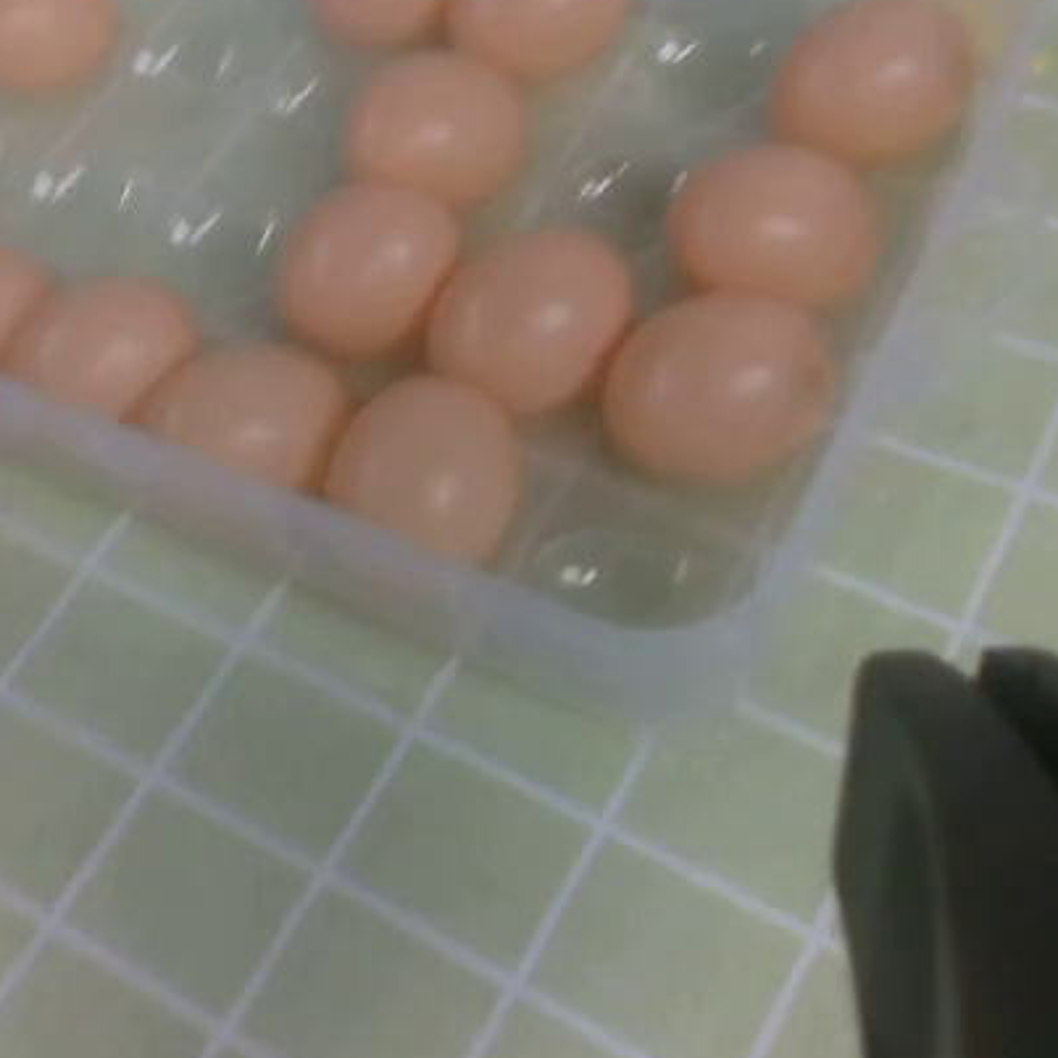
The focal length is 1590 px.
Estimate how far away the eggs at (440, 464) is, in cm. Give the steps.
Real size ≈ 4.2 cm
Endpoints: (352, 422), (518, 502)
Apparent size = sqrt((518 - 352)^2 + (502 - 422)^2) = 184 px
Distance from the camera = focal length * real size / apparent size = 1590 * 4.2 / 184 = 36.3 cm
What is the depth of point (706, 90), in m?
0.446
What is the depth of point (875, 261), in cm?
38.6
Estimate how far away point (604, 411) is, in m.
0.378
